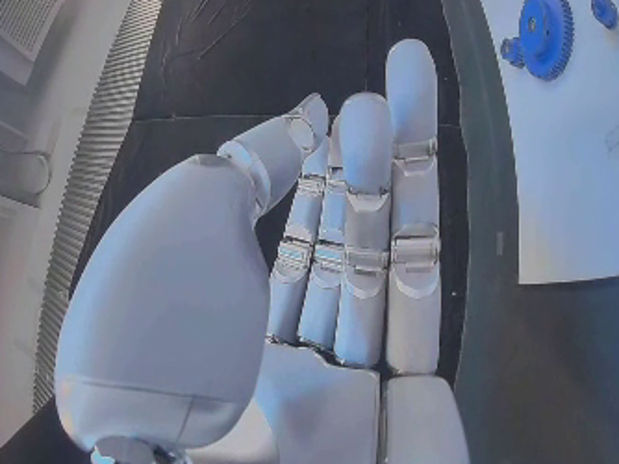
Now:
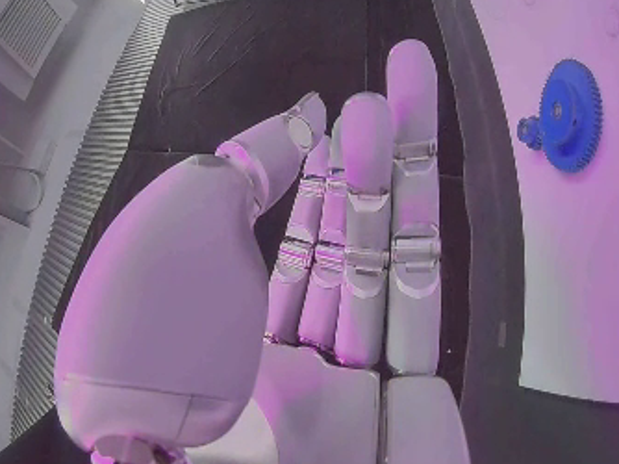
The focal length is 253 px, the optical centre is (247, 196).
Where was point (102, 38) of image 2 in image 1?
[100, 13]
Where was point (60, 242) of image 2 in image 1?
[71, 217]
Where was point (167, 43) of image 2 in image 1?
[166, 11]
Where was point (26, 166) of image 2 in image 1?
[32, 149]
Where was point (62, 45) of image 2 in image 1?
[59, 26]
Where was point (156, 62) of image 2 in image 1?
[156, 31]
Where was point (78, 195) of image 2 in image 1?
[86, 170]
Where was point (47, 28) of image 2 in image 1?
[43, 11]
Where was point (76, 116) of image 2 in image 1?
[79, 93]
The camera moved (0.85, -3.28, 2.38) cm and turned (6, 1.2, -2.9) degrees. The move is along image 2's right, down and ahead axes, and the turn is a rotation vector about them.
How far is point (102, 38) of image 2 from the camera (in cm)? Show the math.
Match in image 1: (100, 13)
Lens distortion: too large to triangulate
Depth ≈ 172.7 cm
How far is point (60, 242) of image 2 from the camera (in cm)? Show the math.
Match in image 1: (71, 217)
Lens distortion: too large to triangulate
Depth ≈ 122.5 cm
